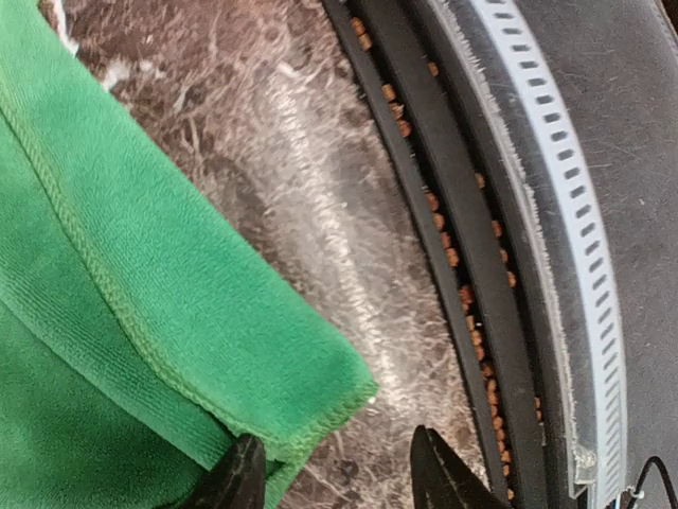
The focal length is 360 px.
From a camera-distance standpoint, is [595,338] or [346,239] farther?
[595,338]

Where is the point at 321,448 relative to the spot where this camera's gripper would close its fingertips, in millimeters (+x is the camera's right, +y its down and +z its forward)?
(-6, 21, 36)

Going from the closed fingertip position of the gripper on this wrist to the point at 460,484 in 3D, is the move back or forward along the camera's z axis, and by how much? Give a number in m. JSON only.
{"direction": "back", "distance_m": 0.031}

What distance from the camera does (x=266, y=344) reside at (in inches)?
4.47

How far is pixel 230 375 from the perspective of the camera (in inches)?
4.29

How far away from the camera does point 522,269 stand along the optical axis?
6.18 inches

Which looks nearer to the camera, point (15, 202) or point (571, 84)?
point (15, 202)

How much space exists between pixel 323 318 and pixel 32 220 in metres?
0.112

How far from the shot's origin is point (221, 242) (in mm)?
114

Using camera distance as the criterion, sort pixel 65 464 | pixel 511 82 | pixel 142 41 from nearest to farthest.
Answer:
1. pixel 65 464
2. pixel 142 41
3. pixel 511 82

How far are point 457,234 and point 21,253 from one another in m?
0.169

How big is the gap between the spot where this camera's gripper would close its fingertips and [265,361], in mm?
37

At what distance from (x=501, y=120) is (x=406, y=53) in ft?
0.183

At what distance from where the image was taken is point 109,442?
0.321 feet

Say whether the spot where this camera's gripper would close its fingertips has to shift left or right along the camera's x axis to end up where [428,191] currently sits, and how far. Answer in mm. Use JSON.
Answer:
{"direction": "right", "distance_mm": 39}

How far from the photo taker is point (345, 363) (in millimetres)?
119

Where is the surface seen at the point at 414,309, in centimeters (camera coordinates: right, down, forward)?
(3.4, 2.1, 14.1)

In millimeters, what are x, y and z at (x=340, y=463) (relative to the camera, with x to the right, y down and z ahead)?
(4, 84, 131)

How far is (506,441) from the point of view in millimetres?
158

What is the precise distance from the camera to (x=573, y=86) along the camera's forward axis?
0.569ft

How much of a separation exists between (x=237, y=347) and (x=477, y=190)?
0.118 metres

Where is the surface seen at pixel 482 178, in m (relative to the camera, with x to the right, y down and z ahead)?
(0.070, -0.035, 0.154)

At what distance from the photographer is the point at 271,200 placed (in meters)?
0.127

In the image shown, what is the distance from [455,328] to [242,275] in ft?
0.297

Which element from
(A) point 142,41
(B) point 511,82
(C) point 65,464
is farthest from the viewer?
(B) point 511,82

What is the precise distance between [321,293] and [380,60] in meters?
0.102

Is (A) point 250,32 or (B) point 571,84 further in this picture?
(B) point 571,84
